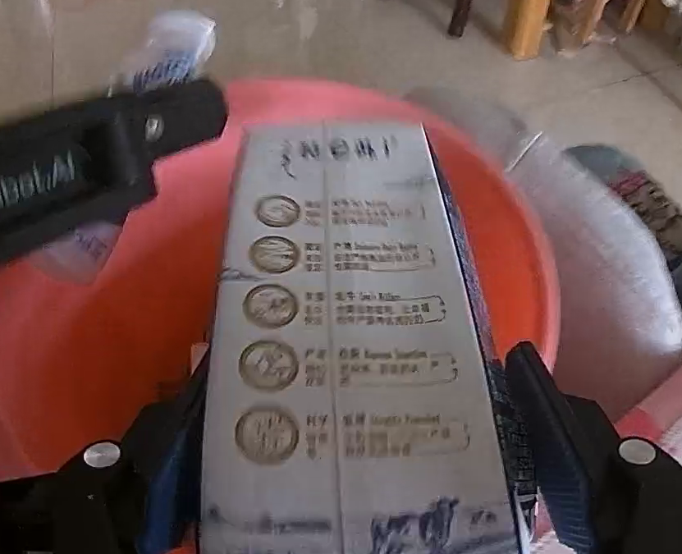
[request] Looking at this photo, what's the depth of the milk carton @ (349, 372) (centimetres)?
[reply] 9.5 centimetres
[request] Looking at this photo, what's the depth of pixel (624, 465) (centimetres)?
[reply] 6.8 centimetres
[request] Looking at this photo, what's the depth of pixel (180, 206) (centimetres)?
[reply] 24.2 centimetres
[request] Looking at this photo, what's the depth of pixel (553, 152) (centimetres)?
[reply] 25.1 centimetres
[request] Looking at this photo, what's the depth of pixel (201, 121) (centimetres)?
[reply] 12.9 centimetres
